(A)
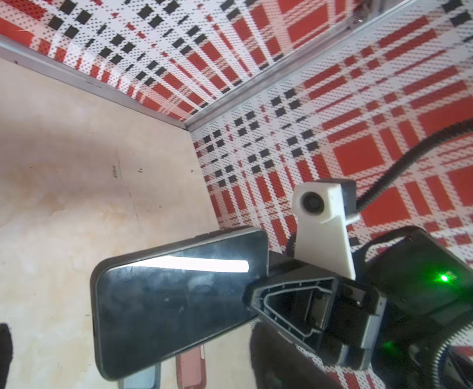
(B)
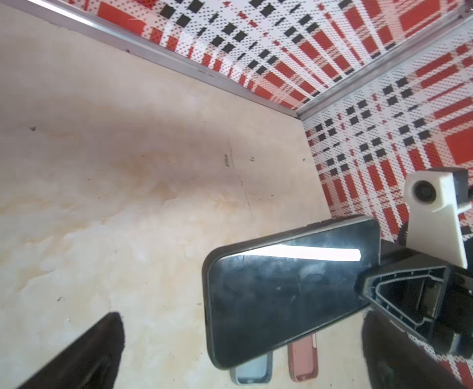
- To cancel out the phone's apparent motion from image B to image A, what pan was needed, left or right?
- left
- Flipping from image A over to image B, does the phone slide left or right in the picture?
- right
